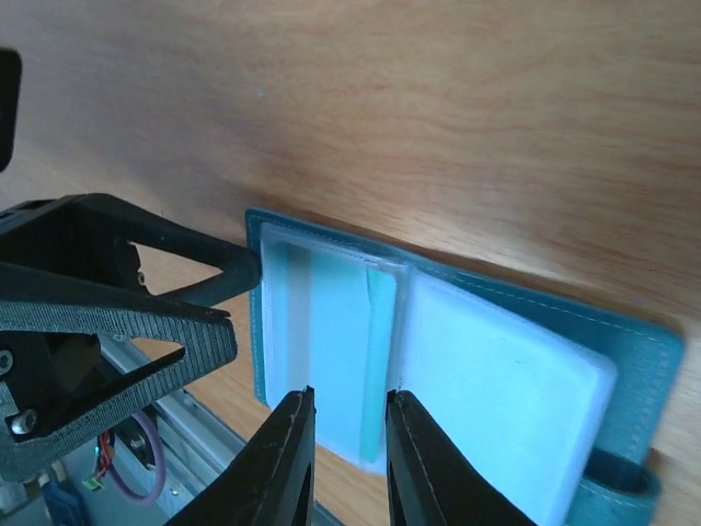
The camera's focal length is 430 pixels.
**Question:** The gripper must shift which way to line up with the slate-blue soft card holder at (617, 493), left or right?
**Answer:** Right

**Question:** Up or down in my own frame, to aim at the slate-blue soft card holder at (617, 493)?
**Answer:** Down

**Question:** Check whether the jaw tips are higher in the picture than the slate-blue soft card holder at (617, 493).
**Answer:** Yes

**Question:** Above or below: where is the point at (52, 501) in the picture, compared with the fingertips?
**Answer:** Below

